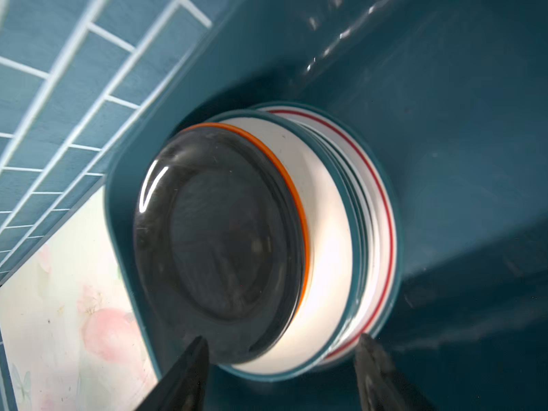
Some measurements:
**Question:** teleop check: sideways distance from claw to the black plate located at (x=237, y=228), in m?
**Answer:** 0.023 m to the left

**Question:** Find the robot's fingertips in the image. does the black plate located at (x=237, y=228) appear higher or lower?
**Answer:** higher

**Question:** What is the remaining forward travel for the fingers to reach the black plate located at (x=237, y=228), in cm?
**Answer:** 5.9 cm

